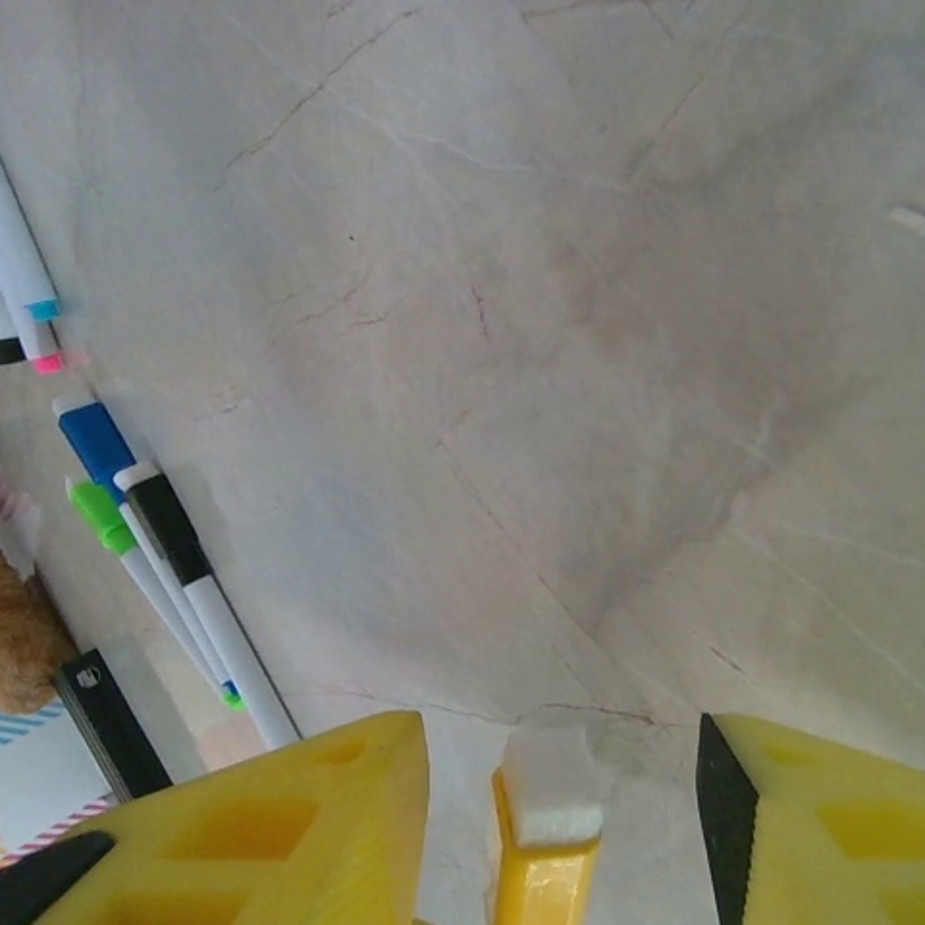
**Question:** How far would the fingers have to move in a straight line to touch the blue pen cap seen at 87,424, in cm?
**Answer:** 22.0 centimeters.

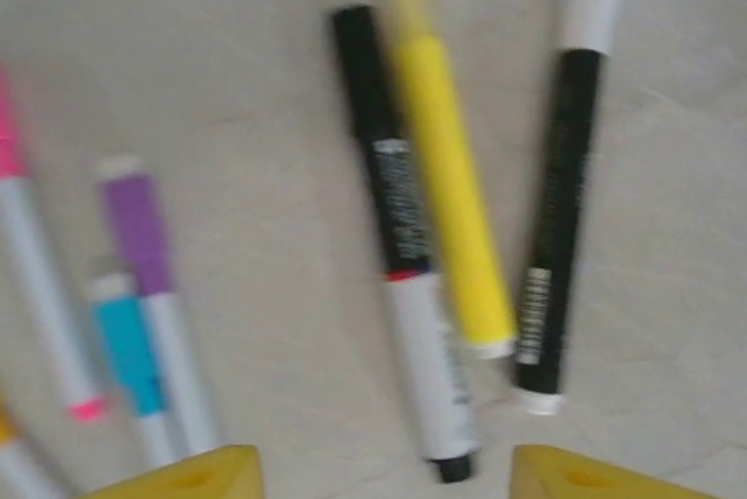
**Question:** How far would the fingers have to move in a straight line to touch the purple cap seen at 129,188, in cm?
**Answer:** 12.5 centimeters.

